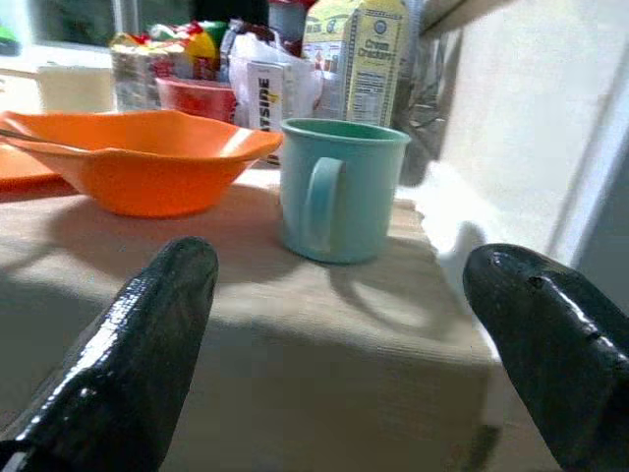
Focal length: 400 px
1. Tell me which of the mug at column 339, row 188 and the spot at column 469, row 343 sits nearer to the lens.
The spot at column 469, row 343
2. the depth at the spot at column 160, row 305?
~6.8 cm
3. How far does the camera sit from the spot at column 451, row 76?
~42.5 cm
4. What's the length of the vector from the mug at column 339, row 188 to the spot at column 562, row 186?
~10.3 cm
